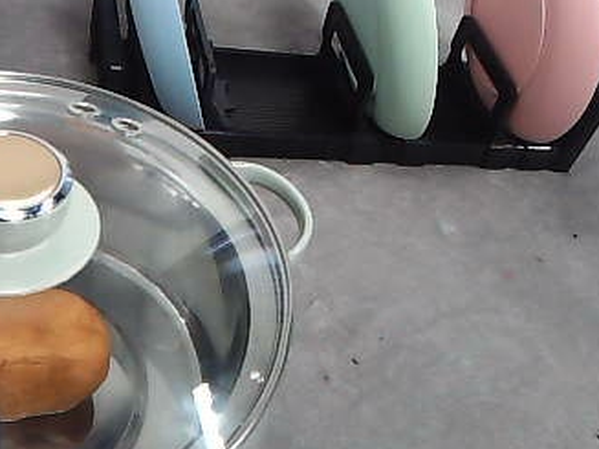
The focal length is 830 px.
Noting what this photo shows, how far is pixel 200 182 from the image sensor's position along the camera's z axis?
41.9 centimetres

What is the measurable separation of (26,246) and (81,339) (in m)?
0.08

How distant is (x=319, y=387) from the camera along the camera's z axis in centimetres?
50.7

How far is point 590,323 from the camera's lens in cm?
60.6

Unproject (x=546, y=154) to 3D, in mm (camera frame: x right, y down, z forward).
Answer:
(211, -59, 706)

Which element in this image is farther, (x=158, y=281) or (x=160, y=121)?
(x=158, y=281)

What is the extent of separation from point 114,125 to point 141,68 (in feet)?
0.49

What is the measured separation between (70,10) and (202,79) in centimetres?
16.8

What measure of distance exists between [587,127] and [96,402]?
1.508ft

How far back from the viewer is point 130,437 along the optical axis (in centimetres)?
42.7

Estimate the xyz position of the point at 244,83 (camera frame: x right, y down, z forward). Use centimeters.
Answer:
(-4.5, -11.7, 68.7)

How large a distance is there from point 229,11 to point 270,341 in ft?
1.57

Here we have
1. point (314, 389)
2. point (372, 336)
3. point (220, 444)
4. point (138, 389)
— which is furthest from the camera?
point (372, 336)

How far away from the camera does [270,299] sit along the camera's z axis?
0.38 m

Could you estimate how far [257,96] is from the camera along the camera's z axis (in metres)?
0.68

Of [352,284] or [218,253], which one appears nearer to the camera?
[218,253]

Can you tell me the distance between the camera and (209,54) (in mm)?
624

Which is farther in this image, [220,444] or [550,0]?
[550,0]

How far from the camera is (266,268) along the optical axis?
1.286ft

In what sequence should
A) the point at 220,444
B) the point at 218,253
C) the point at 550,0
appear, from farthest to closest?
the point at 550,0 → the point at 218,253 → the point at 220,444

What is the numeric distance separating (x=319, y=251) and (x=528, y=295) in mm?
160

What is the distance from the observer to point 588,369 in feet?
1.88

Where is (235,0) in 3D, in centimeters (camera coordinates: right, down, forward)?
(-6.1, -21.2, 78.8)
